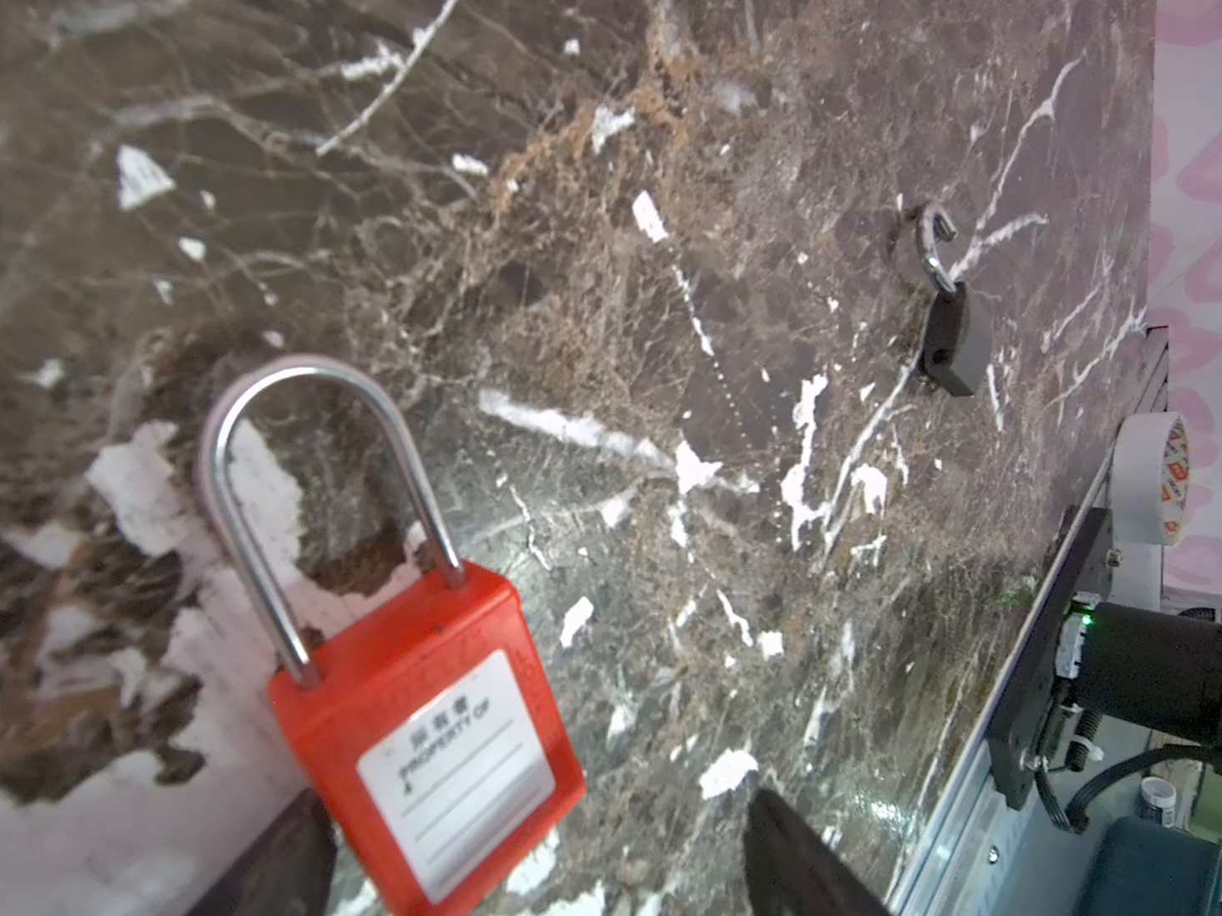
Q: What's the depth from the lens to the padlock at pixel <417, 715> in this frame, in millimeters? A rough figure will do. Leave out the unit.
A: 84
